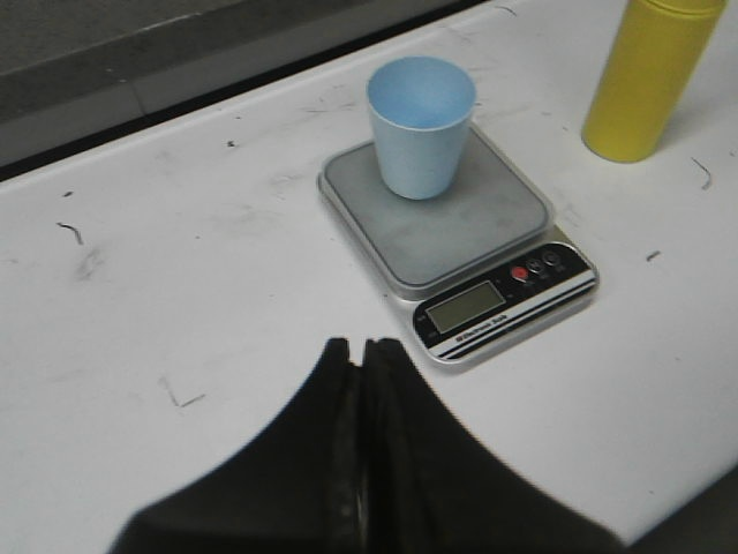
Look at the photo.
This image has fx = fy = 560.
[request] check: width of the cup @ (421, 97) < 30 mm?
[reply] no
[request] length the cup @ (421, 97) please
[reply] 100 mm
